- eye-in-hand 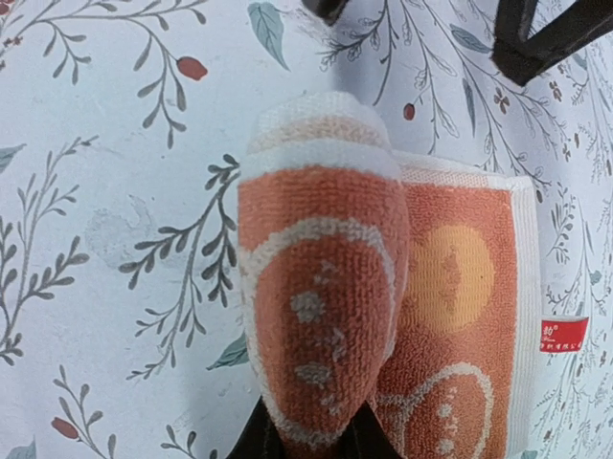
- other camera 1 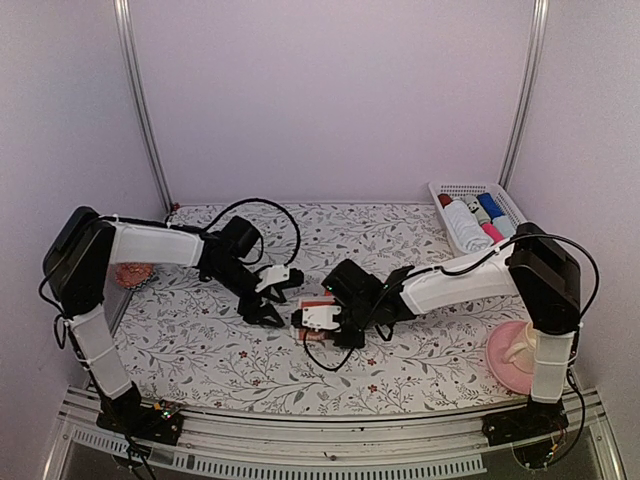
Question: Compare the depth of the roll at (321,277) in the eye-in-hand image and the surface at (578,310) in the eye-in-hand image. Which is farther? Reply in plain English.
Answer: Looking at the roll at (321,277) in the eye-in-hand image and the surface at (578,310) in the eye-in-hand image, the one further back is the surface at (578,310) in the eye-in-hand image.

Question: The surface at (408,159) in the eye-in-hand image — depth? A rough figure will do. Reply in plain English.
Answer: From the lens, the surface at (408,159) in the eye-in-hand image is about 11 cm away.

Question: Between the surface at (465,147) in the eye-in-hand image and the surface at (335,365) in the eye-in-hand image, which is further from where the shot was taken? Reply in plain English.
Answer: Given the surface at (335,365) in the eye-in-hand image and the surface at (465,147) in the eye-in-hand image, the farther one from the lens is the surface at (465,147) in the eye-in-hand image.

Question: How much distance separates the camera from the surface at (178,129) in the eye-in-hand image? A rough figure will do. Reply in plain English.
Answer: The surface at (178,129) in the eye-in-hand image sits 9 cm from the camera.

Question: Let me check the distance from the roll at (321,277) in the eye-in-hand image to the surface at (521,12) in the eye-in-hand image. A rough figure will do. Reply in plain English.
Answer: The 3D distance between the roll at (321,277) in the eye-in-hand image and the surface at (521,12) in the eye-in-hand image comes to 10 cm.

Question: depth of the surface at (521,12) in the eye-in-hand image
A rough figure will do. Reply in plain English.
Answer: Looking through the camera, the surface at (521,12) in the eye-in-hand image is about 7 cm away.

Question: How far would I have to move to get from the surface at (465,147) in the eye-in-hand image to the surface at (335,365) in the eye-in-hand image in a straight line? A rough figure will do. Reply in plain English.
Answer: The Euclidean distance from the surface at (465,147) in the eye-in-hand image to the surface at (335,365) in the eye-in-hand image measures 12 cm.

